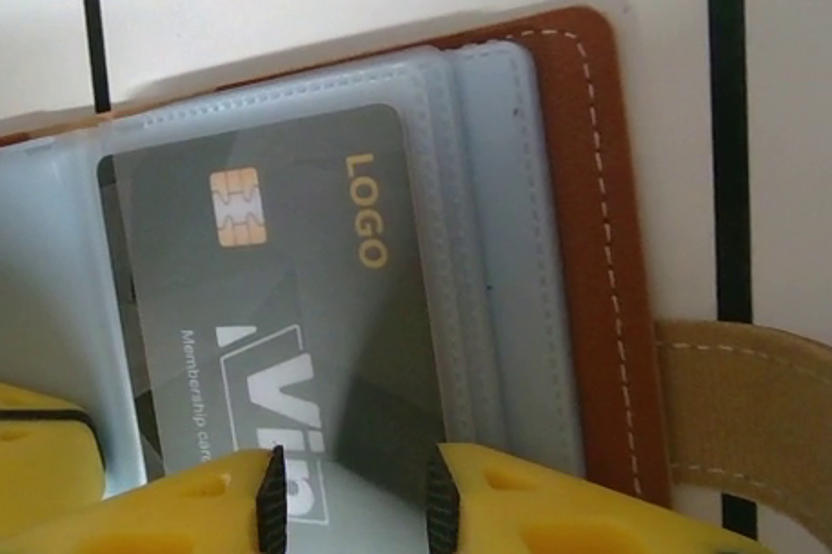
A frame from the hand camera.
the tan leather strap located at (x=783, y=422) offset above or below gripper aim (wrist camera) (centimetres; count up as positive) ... +1.4
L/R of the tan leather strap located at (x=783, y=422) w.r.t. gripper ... right
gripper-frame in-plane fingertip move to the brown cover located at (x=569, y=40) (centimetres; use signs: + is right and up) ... (+2.6, +5.3)
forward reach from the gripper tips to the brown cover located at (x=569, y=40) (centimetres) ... 2.2
